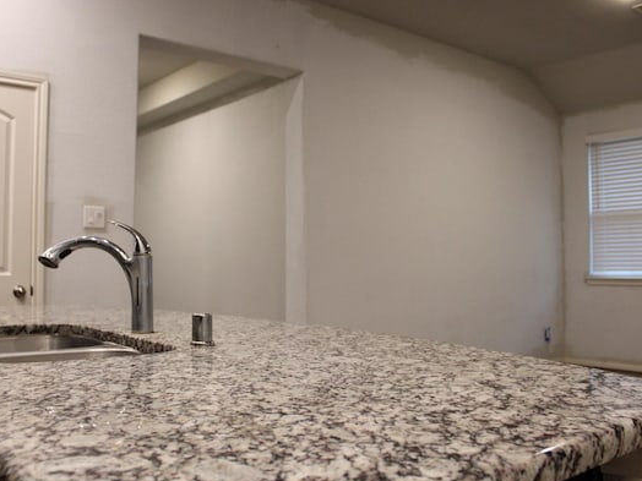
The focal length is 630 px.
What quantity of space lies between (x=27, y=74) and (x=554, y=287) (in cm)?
470

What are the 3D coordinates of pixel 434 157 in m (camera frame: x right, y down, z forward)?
(0.86, -0.63, 4.78)

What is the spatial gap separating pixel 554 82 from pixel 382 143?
2122 millimetres

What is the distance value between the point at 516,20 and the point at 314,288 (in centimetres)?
233

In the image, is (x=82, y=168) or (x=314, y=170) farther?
(x=314, y=170)

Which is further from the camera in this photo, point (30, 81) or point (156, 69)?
point (156, 69)

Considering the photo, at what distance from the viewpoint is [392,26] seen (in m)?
4.49

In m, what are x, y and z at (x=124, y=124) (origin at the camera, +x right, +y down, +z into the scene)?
(-1.01, -0.60, 3.21)

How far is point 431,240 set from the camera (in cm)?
471

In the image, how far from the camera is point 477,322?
16.4 ft

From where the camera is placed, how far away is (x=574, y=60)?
528 centimetres

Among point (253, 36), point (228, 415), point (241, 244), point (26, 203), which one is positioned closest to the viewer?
point (228, 415)

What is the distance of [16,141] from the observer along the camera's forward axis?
2.92 meters

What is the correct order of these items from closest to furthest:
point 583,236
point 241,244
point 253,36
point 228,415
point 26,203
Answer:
1. point 228,415
2. point 26,203
3. point 253,36
4. point 241,244
5. point 583,236

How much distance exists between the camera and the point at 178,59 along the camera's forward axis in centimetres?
490

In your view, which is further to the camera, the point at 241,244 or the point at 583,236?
the point at 583,236

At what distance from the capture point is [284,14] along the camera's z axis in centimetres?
390

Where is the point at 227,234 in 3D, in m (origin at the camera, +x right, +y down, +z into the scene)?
(-0.73, -0.05, 4.90)

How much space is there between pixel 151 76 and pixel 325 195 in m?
2.27

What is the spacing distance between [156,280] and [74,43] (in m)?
2.88

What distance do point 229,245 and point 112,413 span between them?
14.1 feet

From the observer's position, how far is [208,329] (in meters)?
1.12

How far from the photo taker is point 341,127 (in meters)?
4.19
